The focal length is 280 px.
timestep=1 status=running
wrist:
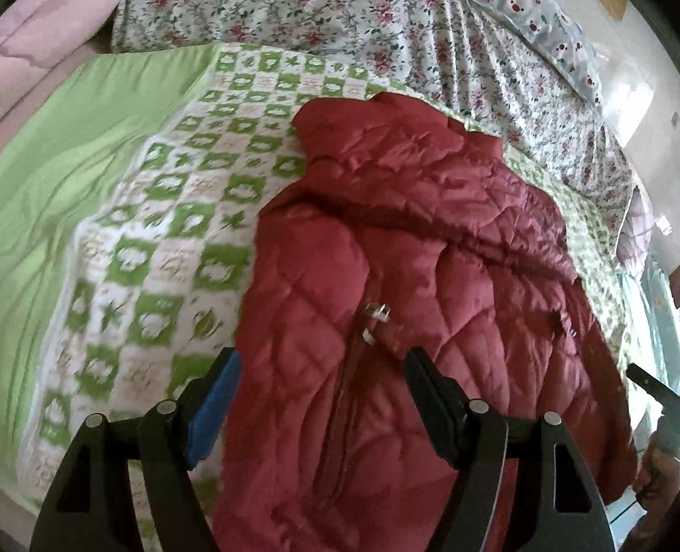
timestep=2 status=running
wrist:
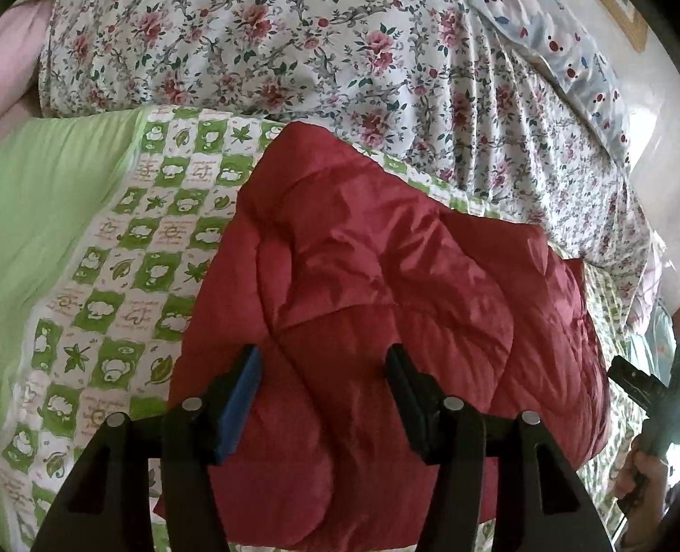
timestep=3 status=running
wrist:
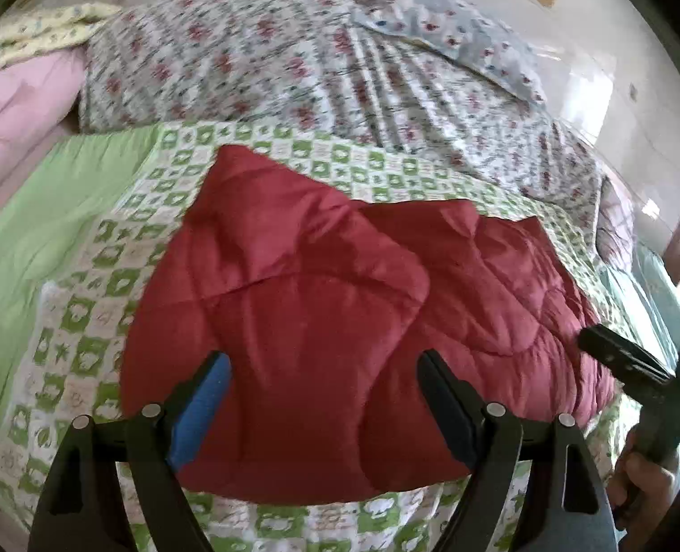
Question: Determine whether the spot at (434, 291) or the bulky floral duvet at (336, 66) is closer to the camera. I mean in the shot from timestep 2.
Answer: The spot at (434, 291)

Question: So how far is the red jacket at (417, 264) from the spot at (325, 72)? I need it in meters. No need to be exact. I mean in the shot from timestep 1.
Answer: 0.40 m

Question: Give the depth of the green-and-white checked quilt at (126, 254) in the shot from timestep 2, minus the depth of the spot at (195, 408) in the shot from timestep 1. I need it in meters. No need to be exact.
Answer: 0.14 m

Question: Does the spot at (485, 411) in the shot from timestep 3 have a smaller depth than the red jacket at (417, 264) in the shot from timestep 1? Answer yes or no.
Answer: Yes

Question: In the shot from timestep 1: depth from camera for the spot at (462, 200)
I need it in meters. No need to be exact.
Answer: 0.25 m

